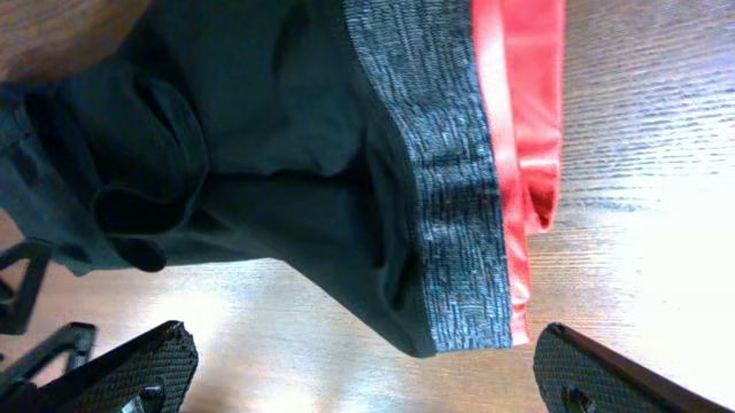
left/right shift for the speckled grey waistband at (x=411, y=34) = Right 0.5 inches
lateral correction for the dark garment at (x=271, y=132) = Left
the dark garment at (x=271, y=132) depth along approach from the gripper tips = 4.2 inches
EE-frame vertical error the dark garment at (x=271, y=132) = Up 1.1 inches
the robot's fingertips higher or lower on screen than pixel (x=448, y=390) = Higher
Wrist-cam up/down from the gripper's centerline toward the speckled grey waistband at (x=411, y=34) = Up
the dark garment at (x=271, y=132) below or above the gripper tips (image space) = Above
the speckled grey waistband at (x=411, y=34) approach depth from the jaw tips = 2.0 inches
